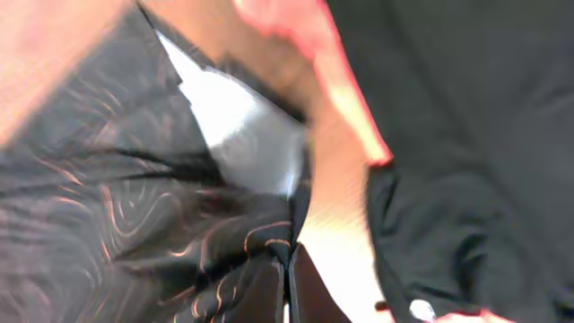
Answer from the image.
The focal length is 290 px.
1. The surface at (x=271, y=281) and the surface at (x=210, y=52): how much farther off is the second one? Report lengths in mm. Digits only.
256
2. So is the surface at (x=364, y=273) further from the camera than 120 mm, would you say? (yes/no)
Yes.
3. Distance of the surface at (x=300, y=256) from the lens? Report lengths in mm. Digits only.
81
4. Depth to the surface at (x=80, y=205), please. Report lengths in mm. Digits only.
338
